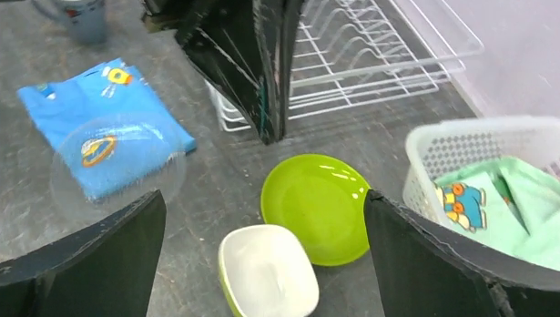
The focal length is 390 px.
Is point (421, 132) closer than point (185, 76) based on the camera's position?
Yes

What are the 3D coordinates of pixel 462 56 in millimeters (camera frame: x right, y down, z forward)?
(317, -179, 691)

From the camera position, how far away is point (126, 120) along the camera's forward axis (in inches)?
19.96

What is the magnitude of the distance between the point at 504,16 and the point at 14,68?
0.729 meters

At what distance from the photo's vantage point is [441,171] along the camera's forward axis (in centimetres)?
53.4

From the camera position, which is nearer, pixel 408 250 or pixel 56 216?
pixel 408 250

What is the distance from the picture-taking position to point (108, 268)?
0.095m

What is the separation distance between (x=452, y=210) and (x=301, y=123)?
235 mm

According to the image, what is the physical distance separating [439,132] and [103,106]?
0.428m

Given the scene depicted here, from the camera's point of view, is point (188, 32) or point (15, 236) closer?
point (188, 32)

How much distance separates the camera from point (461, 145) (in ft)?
1.661

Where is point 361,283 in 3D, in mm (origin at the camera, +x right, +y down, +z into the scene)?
(96, 147, 465)

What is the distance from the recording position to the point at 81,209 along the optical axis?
445 millimetres

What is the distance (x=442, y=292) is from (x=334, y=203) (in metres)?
0.424

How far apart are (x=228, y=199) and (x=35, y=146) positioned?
0.248 meters

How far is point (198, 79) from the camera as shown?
58.7 centimetres

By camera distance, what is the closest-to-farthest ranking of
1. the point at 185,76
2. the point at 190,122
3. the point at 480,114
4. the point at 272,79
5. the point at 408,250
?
1. the point at 408,250
2. the point at 272,79
3. the point at 190,122
4. the point at 185,76
5. the point at 480,114

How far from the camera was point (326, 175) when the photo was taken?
52.2 centimetres

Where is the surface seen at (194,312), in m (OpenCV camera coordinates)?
(-0.090, 0.162, 0.410)

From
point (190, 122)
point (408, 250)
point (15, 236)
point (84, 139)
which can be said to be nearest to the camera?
point (408, 250)

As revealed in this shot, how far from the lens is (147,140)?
49.6 centimetres

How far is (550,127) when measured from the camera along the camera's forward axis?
0.523 meters

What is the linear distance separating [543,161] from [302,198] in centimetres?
33.7
